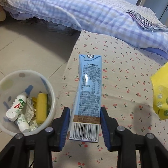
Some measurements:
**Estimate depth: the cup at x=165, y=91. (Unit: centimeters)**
15.4

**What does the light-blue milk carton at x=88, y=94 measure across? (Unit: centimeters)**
3.0

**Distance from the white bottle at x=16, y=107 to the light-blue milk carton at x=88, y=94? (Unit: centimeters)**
27.0

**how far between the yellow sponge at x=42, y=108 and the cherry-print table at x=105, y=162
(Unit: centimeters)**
22.1

